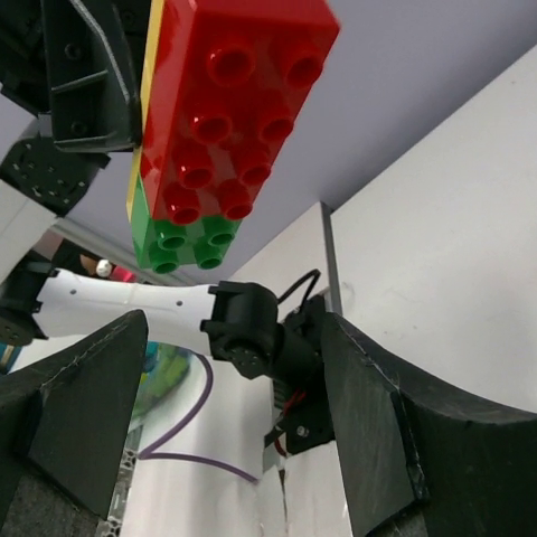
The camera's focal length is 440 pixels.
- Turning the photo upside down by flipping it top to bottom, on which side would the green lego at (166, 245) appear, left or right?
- Left.
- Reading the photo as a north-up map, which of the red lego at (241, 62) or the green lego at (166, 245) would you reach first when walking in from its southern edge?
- The green lego.
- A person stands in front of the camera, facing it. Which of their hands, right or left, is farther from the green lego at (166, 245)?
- Left.
